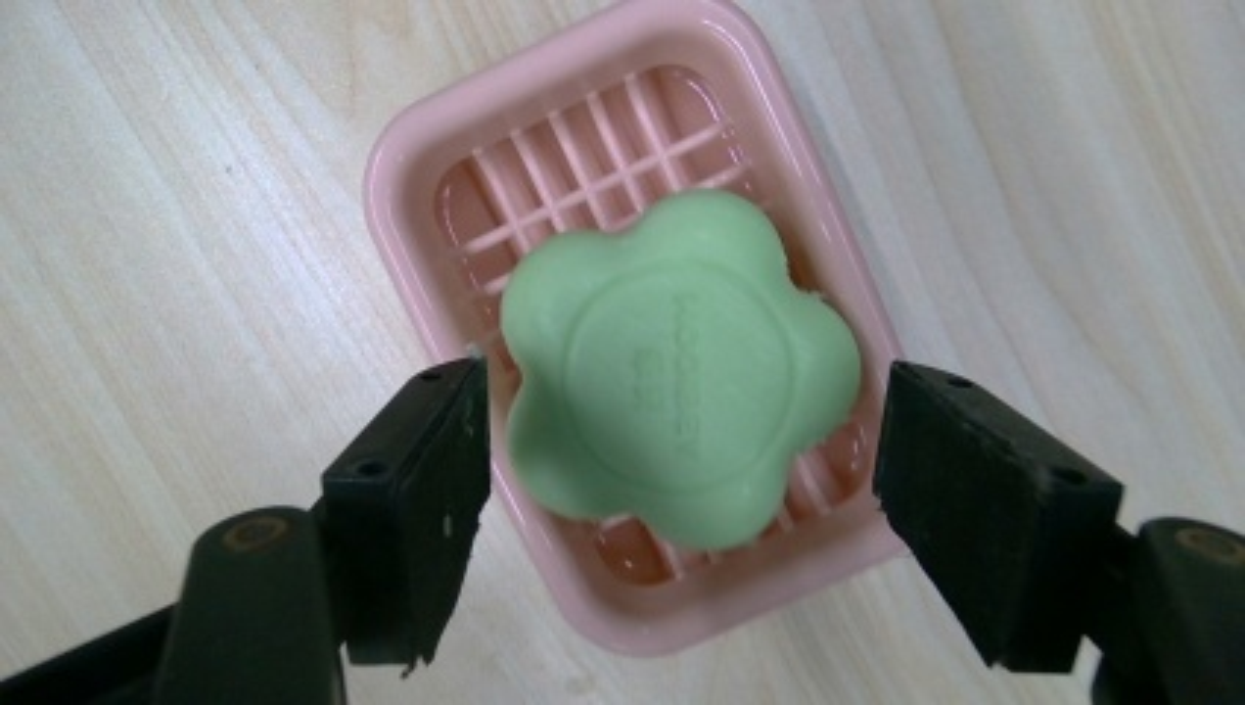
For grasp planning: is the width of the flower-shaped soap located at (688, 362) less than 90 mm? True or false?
True
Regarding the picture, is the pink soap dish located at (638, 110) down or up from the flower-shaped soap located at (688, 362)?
Up
